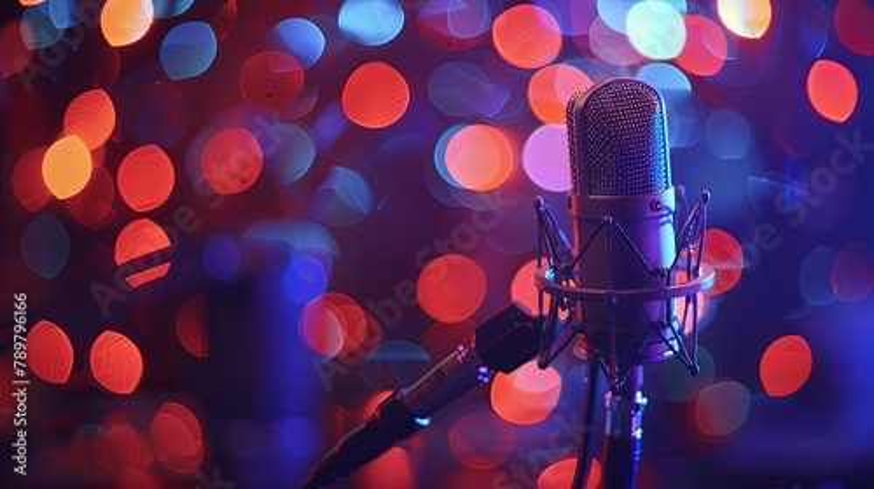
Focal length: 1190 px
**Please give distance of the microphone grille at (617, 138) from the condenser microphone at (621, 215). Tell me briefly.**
About 0.042 meters apart.

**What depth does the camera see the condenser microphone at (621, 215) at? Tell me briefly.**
Maybe 0.639 meters.

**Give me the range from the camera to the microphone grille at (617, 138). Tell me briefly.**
About 0.641 meters.

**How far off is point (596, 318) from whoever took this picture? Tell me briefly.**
It's 0.640 meters away.

